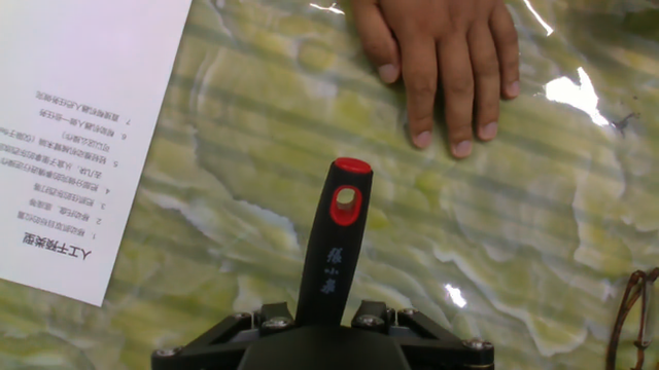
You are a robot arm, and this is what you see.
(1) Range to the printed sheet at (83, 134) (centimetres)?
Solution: 34.6 cm
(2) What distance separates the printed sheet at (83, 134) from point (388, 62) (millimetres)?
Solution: 231 mm
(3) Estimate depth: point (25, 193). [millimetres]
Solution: 344 mm
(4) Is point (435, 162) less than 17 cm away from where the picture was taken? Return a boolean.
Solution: false
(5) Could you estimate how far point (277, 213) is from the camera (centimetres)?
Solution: 35.5 cm
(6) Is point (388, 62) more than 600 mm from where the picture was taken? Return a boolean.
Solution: false
